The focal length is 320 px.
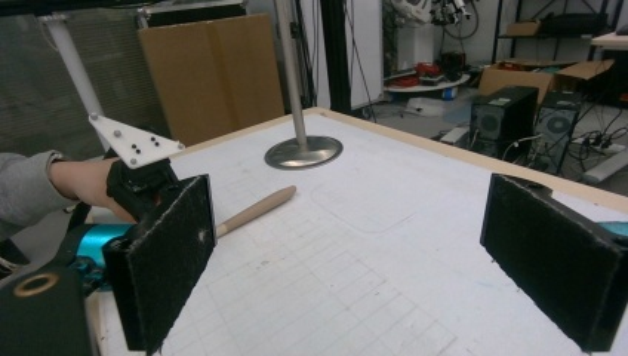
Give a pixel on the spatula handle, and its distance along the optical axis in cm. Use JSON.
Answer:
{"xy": [255, 208], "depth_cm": 42.9}

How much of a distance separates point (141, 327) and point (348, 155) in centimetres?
52.5

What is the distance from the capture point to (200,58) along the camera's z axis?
1946 mm

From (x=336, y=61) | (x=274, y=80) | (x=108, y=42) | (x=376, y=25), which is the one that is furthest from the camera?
(x=376, y=25)

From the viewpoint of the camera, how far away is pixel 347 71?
62.01 inches

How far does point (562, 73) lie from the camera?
223.3 centimetres

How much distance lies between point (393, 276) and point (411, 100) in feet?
9.52

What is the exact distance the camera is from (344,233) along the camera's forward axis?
38.1 centimetres

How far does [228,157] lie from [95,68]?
241.6 cm

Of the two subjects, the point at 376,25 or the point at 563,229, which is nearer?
the point at 563,229

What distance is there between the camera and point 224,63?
2026mm

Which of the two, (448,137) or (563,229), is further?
(448,137)

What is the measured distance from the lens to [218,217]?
45.0 cm

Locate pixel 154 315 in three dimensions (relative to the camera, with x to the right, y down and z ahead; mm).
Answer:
(-33, 28, 66)

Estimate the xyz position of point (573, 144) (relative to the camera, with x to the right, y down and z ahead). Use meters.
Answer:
(1.445, -0.183, 1.774)

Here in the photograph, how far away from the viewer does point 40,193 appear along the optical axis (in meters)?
0.39

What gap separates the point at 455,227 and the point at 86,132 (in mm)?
3109

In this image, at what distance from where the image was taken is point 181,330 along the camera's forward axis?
0.953 feet
